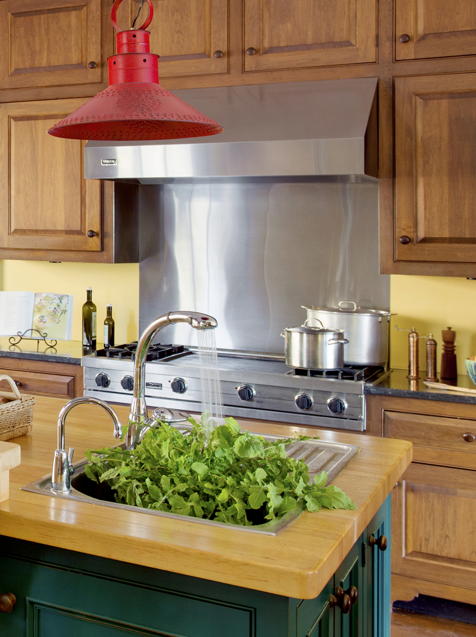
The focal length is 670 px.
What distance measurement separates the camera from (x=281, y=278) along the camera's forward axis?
11.2 ft

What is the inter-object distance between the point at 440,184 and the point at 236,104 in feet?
3.15

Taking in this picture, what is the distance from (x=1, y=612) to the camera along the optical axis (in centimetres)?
144

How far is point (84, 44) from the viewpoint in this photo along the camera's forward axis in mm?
3379

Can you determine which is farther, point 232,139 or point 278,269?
point 278,269

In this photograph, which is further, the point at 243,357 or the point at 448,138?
the point at 243,357

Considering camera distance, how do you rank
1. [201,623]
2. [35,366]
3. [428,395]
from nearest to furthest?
[201,623] → [428,395] → [35,366]

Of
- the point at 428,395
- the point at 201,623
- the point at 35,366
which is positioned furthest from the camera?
the point at 35,366

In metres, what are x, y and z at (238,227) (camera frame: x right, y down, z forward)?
(0.00, -0.47, 3.48)

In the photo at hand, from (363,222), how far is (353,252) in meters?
0.15

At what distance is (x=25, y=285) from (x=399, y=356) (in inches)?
89.6

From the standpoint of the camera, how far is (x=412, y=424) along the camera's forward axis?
8.78 feet

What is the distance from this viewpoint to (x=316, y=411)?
2809 mm

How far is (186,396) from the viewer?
3.06m

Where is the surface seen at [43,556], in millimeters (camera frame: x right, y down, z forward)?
(-401, 490, 1389)

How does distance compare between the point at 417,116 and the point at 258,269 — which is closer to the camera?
the point at 417,116

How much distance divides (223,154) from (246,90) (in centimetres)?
39

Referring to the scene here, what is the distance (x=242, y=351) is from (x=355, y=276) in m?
0.70

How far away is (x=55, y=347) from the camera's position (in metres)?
3.62

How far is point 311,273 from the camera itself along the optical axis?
11.0ft

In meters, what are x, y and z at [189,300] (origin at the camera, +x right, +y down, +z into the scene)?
(-0.26, -0.10, 3.63)

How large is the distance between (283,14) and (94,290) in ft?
5.97

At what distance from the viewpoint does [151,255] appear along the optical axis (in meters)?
3.70
